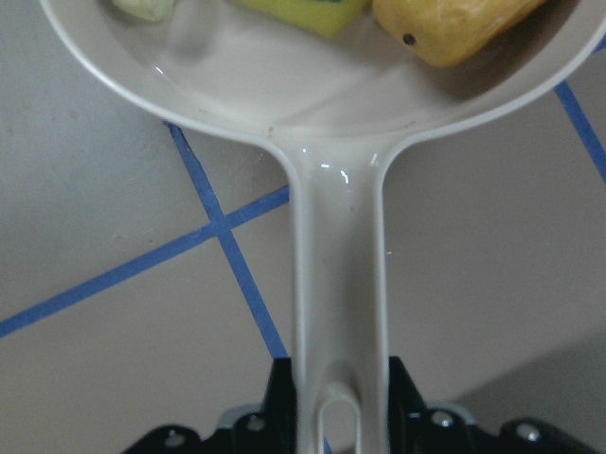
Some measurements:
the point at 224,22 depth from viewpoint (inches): 8.4
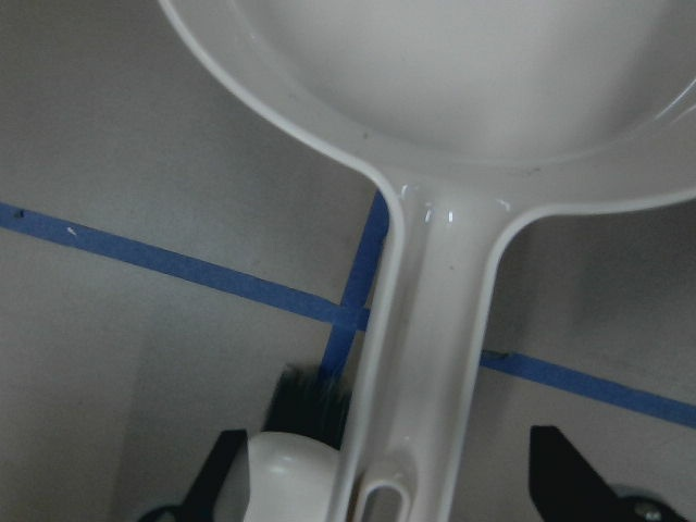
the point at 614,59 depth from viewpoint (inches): 7.4
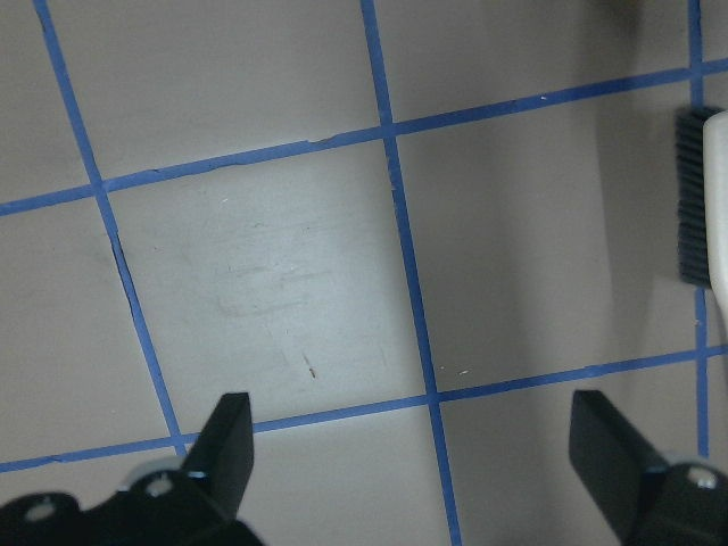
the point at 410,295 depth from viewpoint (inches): 17.9
